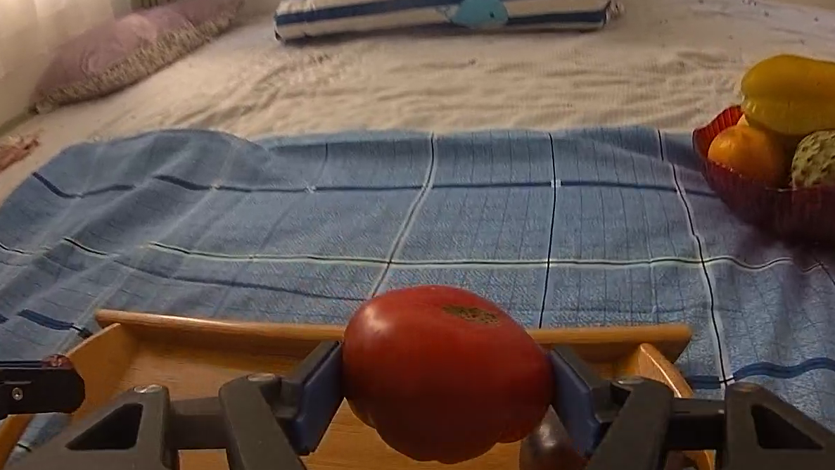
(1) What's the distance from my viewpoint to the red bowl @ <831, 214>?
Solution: Around 28.6 cm.
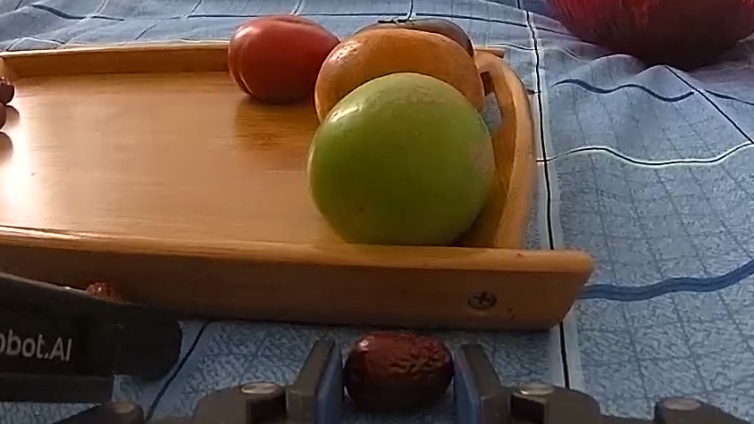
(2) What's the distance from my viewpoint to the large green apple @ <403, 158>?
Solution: Around 18.9 cm.
